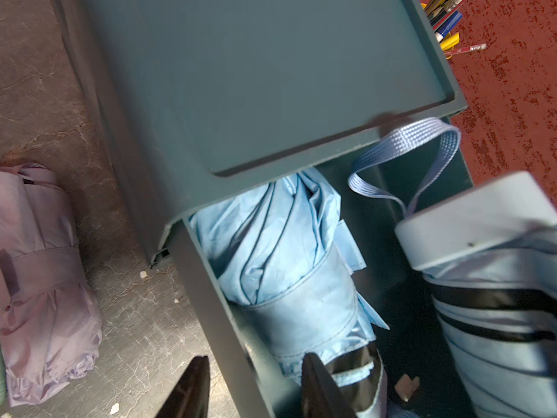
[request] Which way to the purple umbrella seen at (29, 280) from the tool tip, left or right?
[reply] Going by the photo, left.
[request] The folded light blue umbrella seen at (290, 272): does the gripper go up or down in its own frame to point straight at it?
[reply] Shift up.
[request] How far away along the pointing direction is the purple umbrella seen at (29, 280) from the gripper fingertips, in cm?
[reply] Roughly 8.4 centimeters.
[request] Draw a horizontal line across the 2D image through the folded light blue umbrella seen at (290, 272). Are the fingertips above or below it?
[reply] In the 2D image, the fingertips are below the folded light blue umbrella seen at (290, 272).
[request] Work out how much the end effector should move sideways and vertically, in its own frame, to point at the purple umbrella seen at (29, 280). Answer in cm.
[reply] Shift 16.4 centimeters left and 3.0 centimeters down.
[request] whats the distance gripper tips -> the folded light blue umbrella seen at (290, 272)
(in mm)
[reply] 35 millimeters in a straight line.
